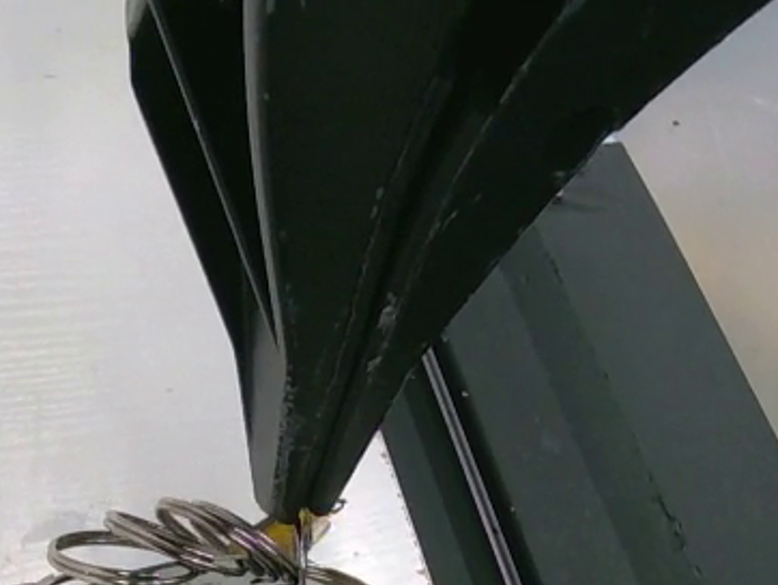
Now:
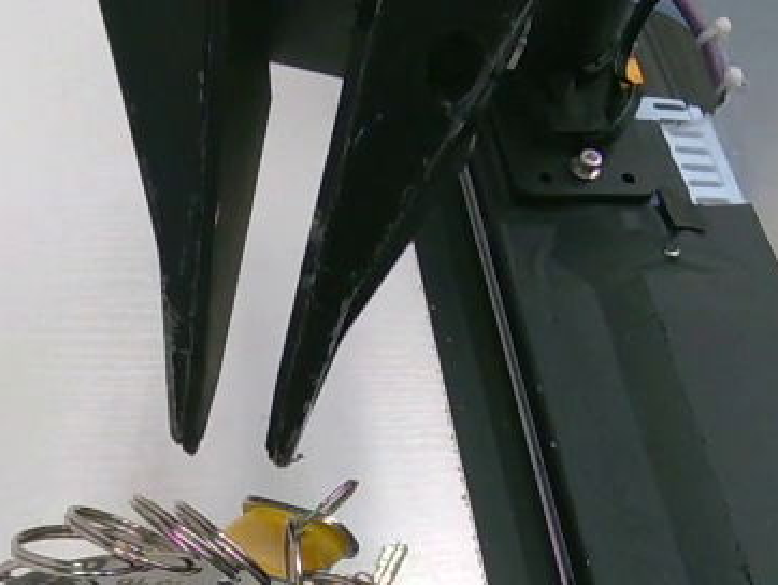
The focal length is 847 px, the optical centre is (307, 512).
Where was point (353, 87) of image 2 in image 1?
moved
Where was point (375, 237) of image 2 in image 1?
moved
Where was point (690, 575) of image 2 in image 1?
[610, 511]
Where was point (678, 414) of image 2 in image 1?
[579, 353]
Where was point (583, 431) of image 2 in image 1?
[491, 377]
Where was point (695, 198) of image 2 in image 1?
hidden
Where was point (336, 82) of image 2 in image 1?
hidden
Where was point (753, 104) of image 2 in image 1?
hidden
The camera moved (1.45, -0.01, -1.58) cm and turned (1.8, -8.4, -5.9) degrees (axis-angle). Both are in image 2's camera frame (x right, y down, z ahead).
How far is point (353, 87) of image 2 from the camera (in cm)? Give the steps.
Match in image 1: it moved, so can't triangulate
Depth ≈ 11.7 cm
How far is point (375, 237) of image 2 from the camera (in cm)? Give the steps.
Match in image 1: it moved, so can't triangulate
Depth ≈ 13.0 cm
